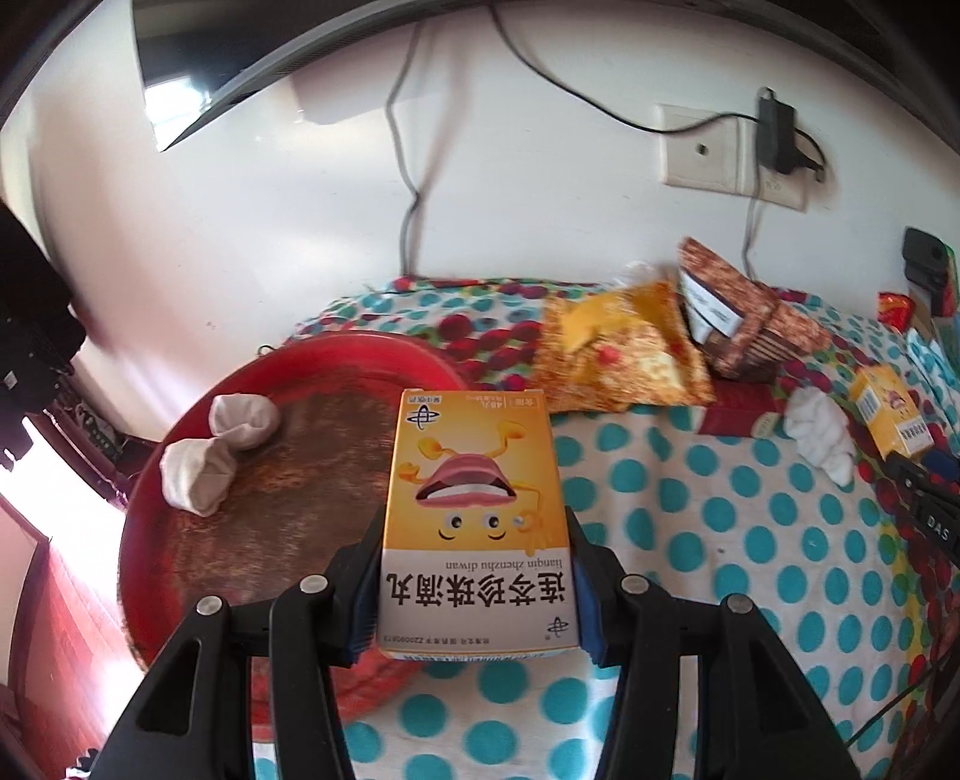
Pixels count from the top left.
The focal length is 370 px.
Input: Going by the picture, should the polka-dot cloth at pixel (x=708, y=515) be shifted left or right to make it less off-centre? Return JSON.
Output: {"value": "left"}
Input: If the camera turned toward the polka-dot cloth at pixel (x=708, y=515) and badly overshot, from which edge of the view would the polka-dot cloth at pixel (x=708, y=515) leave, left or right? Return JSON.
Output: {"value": "left"}
